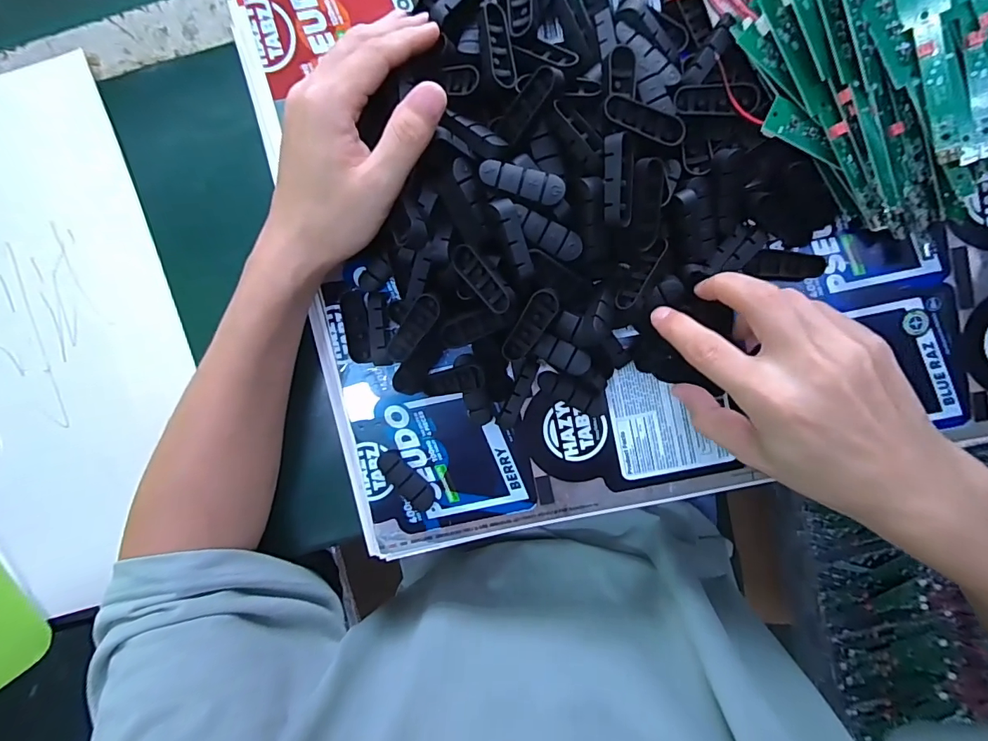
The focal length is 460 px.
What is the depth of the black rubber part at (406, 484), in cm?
31.6
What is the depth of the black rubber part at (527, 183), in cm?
25.9
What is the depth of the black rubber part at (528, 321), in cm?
27.6
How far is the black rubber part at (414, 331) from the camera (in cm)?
28.4
